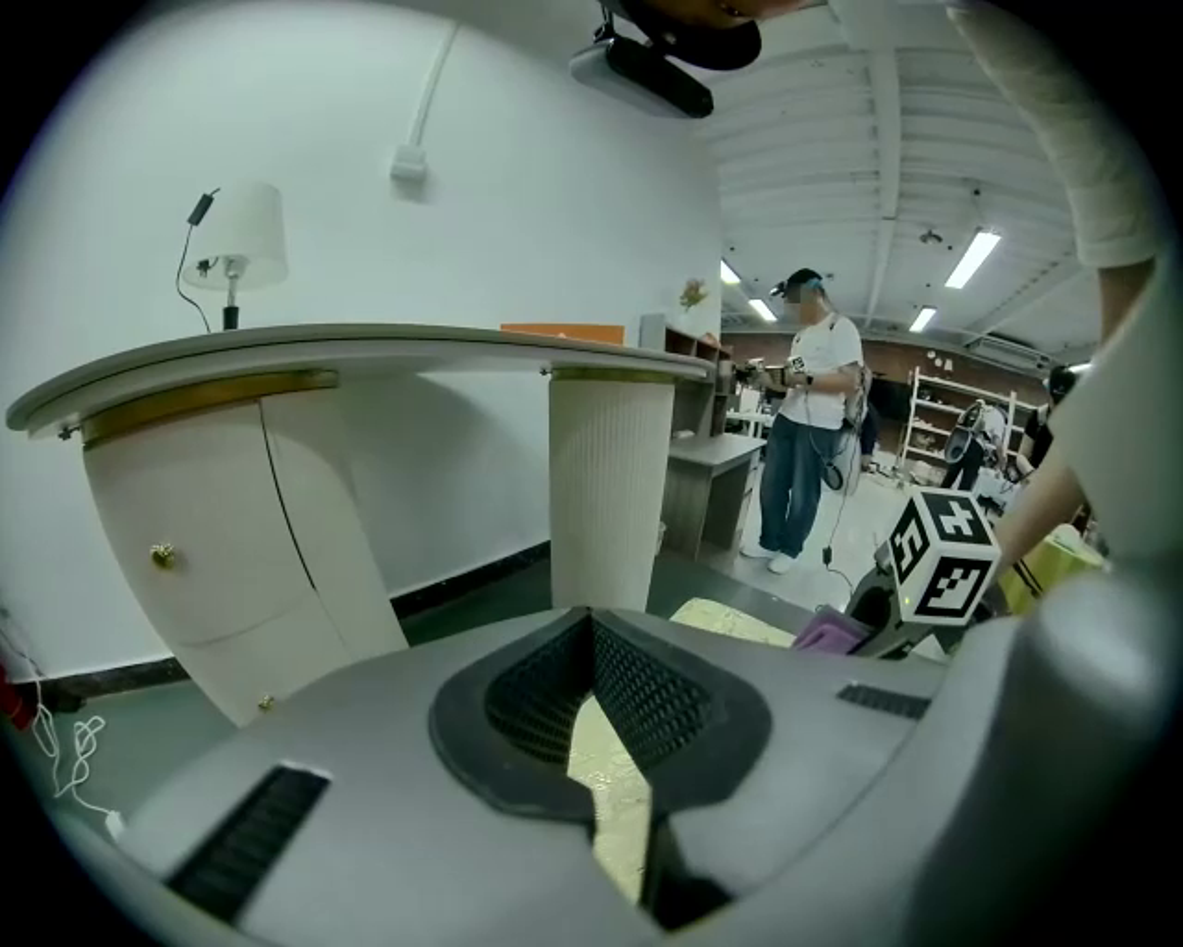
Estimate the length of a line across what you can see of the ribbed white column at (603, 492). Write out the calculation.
Physical size ≈ 24.6 cm
Edges: (552, 488), (660, 498)
Apparent size = sqrt((660 - 552)^2 + (498 - 488)^2) = 108 px
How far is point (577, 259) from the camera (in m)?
0.88
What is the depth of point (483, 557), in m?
0.93
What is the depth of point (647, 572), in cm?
70.7
